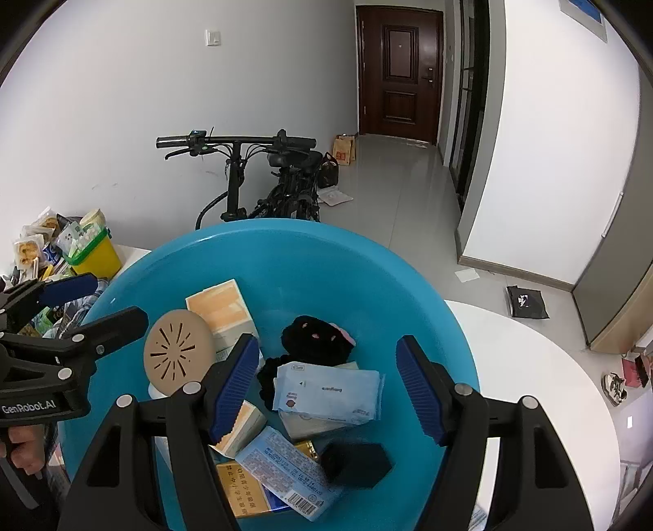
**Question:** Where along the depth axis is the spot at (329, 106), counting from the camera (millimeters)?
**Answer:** ~2167 mm

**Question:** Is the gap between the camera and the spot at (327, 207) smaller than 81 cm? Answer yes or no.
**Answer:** no

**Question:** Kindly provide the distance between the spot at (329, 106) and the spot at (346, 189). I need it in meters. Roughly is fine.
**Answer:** ~1.00 m

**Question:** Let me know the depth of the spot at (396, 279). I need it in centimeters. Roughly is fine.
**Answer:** ~20 cm

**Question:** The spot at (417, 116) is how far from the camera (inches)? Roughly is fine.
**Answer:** ~116 in

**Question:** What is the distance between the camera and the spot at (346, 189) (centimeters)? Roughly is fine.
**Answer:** ~208 cm

